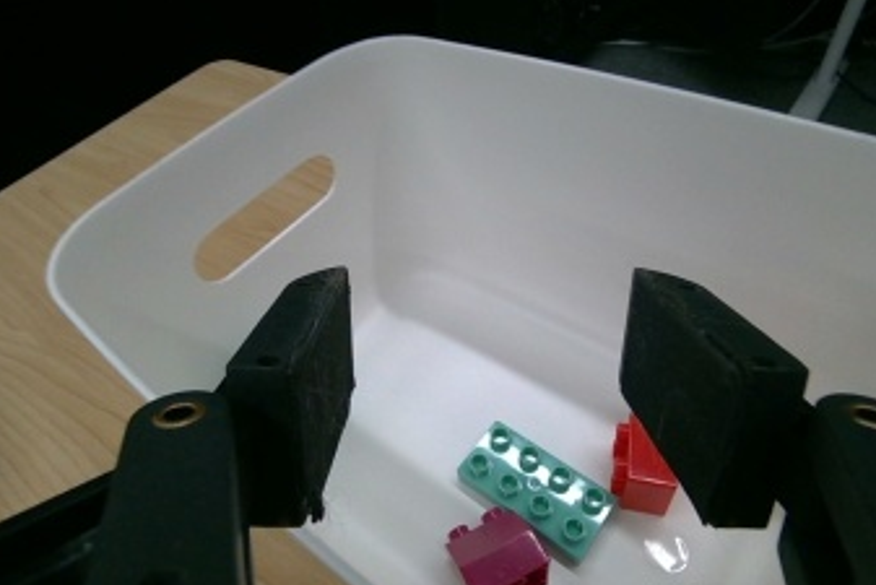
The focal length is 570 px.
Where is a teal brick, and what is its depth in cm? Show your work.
Location: (536, 487)
Opposite edges: (477, 444), (597, 532)
Size in pixels = √((597 - 477)² + (532 - 444)²) = 149 px
Actual size ≈ 6.3 cm
Depth = focal length × actual size / size in pixels = 570 × 6.3 / 149 = 24.1 cm
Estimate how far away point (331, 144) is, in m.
0.268
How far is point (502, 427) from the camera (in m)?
0.264
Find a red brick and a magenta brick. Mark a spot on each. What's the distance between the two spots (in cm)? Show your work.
Red brick: pixel (645, 471), depth ≈ 22.7 cm
Magenta brick: pixel (497, 557), depth ≈ 22.3 cm
Gap across the image ≈ 6.9 cm
Depth gap = 22.7 - 22.3 = 0.4 cm
Distance = √(gap across the image² + depth gap²) = √(6.9² + 0.4²) = 6.9 cm
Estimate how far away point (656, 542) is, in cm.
23.7
